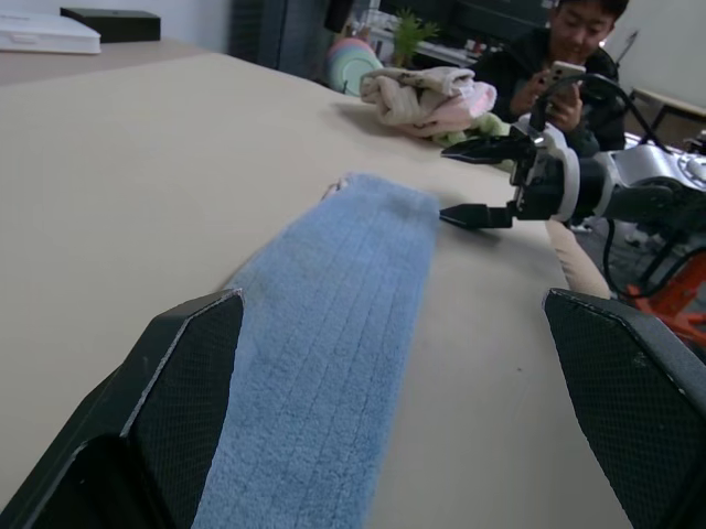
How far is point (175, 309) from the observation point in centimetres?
8.1

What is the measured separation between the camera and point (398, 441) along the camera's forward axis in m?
0.205

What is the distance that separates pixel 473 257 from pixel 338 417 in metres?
0.233

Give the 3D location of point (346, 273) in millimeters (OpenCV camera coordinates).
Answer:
(-4, 5, 296)

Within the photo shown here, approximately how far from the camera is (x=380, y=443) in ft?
0.641

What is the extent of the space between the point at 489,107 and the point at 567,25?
2.533 feet

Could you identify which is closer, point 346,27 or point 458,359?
point 458,359

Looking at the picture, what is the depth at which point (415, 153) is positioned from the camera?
60.4 centimetres

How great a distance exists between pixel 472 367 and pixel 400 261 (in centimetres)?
10.4

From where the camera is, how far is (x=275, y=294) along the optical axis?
254 millimetres

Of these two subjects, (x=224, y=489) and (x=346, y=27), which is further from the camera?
(x=346, y=27)

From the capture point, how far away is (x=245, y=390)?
19.5 centimetres

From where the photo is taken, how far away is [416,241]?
37.1 centimetres

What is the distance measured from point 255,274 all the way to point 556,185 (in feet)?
0.897

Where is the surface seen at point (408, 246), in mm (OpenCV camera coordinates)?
(47, -16, 359)

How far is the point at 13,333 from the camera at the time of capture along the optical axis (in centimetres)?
20.1

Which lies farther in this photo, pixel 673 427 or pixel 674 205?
pixel 674 205

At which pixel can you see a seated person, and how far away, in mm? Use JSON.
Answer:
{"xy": [564, 50], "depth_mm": 1191}
